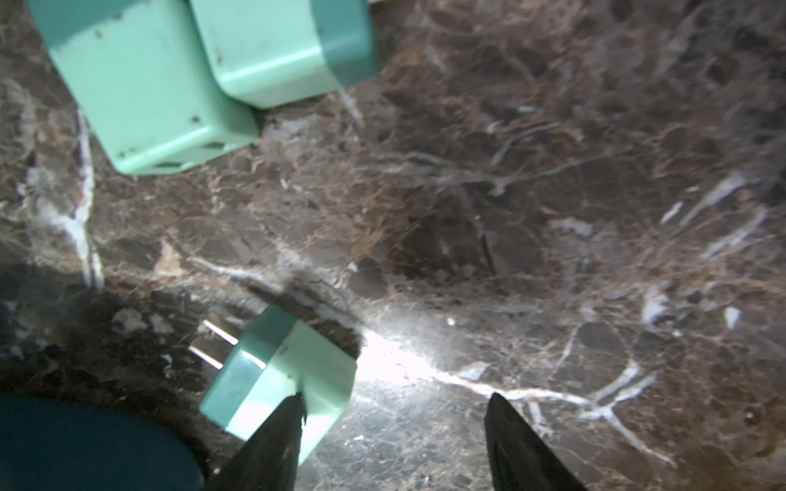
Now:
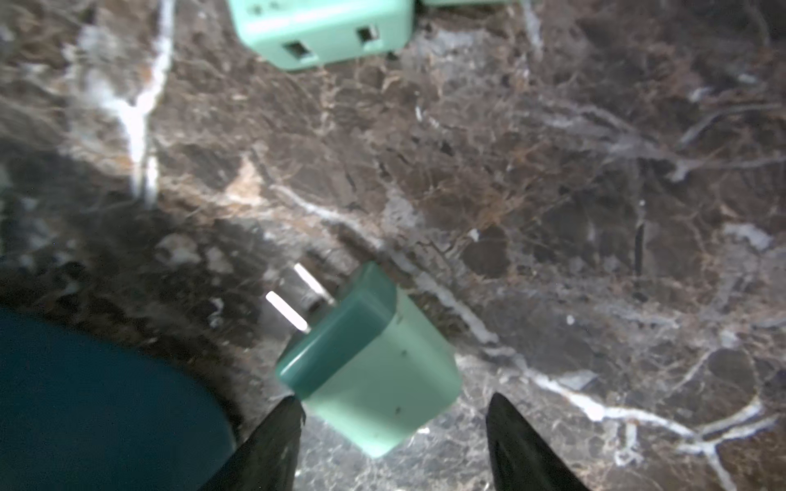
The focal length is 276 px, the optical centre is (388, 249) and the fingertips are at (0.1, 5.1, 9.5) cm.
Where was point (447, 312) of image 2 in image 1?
[349, 333]
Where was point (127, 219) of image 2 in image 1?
[85, 304]
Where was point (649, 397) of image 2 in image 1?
[539, 376]
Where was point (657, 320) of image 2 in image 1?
[523, 309]
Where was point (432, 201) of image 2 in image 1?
[313, 247]
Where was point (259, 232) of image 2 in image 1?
[186, 296]
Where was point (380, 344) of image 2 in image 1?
[269, 373]
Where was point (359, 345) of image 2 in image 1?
[254, 376]
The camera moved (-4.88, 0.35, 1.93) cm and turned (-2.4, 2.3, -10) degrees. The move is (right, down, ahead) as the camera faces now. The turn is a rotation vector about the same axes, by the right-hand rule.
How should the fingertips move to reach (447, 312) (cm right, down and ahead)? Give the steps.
Same point in image 1: (349, 333)
Lens distortion: small
With the camera's turn undone = (349, 333) rotated by (2.4, -2.3, 10) degrees = (325, 312)
Disparity in x = 325 − 447 = -122 px
Pixels from centre = 325 − 388 = -63 px
Depth = (focal length × move right − pixels from centre × move ahead) ÷ disparity = (276 × (-4.88) − (-63) × 1.93) ÷ (-122) = (-1346.88 − (-121.59)) ÷ (-122) = -1225.29 ÷ (-122) = 10.0 cm
Right of the camera ≈ 2.1 cm
Down from the camera ≈ 2.1 cm
Offset = (right, down, depth) − fingertips = (2.1, 2.1, 10.0) − (0.1, 5.1, 9.5) = (2.0, -3.0, 0.5) cm
Between the fingers? no
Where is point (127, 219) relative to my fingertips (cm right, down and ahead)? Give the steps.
Same point in image 1: (85, 304)
Lens distortion: small
With the camera's turn undone = (85, 304) rotated by (2.4, -2.3, 10) degrees = (56, 238)
Disparity in x = 56 − 127 = -71 px
Pixels from centre = 56 − 388 = -332 px
Depth = (focal length × move right − pixels from centre × move ahead) ÷ disparity = (276 × (-4.88) − (-332) × 1.93) ÷ (-71) = (-1346.88 − (-640.76)) ÷ (-71) = -706.12 ÷ (-71) = 9.9 cm
Right of the camera = (x − centre x) × depth ÷ focal length = (127 − 388) × 9.9 ÷ 276 = -9.4 cm
Down from the camera = (y − centre y) × depth ÷ focal length = (219 − 249) × 9.9 ÷ 276 = -1.1 cm
Offset = (right, down, depth) − fingertips = (-9.4, -1.1, 9.9) − (0.1, 5.1, 9.5) = (-9.5, -6.2, 0.4) cm
Between the fingers? no
